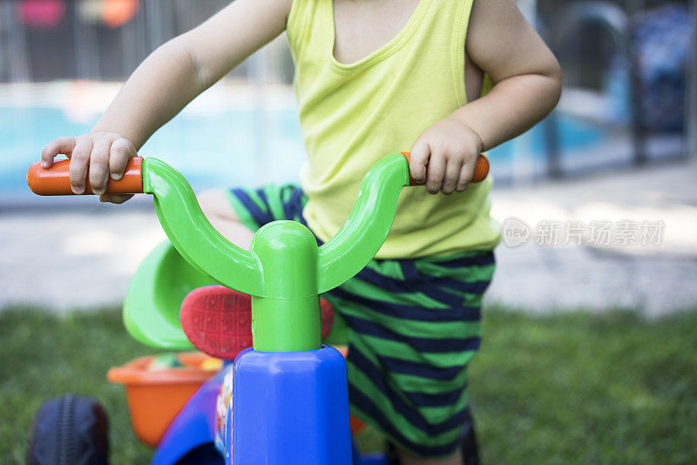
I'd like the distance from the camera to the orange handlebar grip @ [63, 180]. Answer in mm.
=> approx. 793 millimetres
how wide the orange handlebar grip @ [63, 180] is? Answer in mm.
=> approx. 25 millimetres
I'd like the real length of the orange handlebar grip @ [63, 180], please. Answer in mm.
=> approx. 82 millimetres
